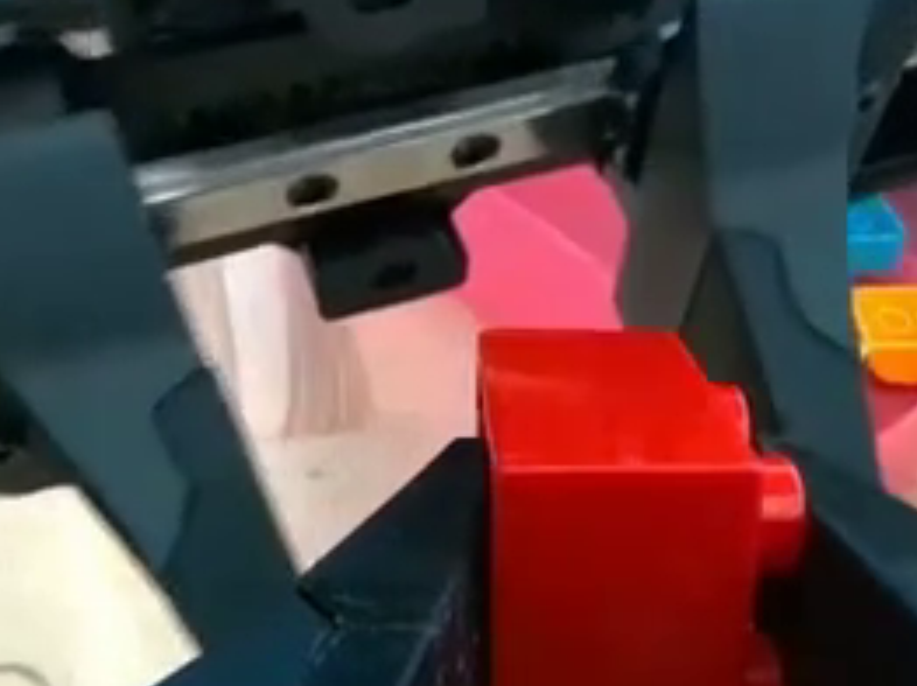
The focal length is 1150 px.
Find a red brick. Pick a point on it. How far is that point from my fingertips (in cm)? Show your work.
Where the fingertips would meet: pixel (643, 501), depth ≈ 10.9 cm
Red brick: pixel (610, 572), depth ≈ 8.3 cm
Ahead = object depth - fingertip depth = 8.3 - 10.9 = -2.6 cm
Right of the fingertips ≈ -0.5 cm
Down from the fingertips ≈ 0.1 cm
Total distance = sqrt(ahead^2 + right^2 + down^2) = sqrt((-2.6)^2 + (-0.5)^2 + 0.1^2) = 2.6 cm
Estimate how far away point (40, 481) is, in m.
0.135
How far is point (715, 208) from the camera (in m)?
0.120
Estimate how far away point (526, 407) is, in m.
0.091
